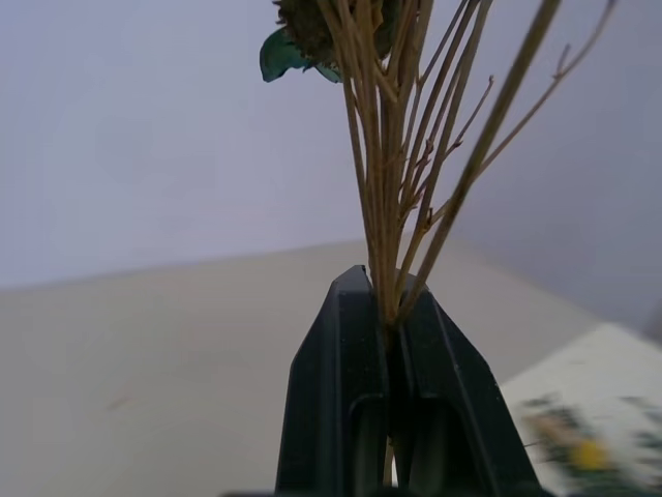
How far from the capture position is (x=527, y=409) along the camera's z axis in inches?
17.75

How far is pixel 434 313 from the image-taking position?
71 millimetres

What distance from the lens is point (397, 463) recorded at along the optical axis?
70 mm

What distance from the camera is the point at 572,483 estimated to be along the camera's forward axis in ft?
1.20

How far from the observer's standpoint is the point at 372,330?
0.224 feet

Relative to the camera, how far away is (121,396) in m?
0.37

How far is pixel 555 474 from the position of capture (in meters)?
0.38

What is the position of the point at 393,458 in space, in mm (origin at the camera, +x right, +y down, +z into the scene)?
(11, 36, 69)

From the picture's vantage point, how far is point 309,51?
88 mm

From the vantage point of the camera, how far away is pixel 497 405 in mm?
62

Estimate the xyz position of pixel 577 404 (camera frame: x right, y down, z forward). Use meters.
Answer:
(0.290, 0.183, 0.475)
